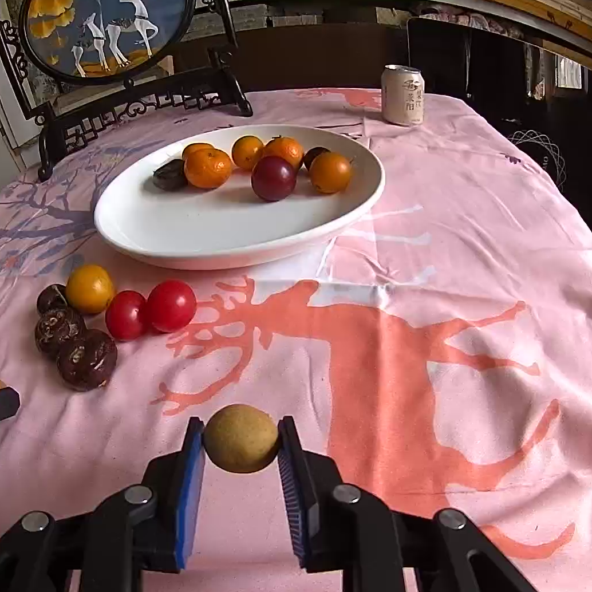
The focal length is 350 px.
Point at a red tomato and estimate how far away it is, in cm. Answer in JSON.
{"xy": [170, 304], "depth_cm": 19.9}
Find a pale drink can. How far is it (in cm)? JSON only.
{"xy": [402, 82], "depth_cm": 35.4}
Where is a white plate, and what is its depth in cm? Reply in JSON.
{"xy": [224, 227], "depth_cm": 27.4}
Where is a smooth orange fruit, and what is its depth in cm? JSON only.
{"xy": [208, 168], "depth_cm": 29.4}
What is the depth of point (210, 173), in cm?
29.7
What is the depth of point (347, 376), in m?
0.178
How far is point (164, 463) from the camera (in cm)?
9.1
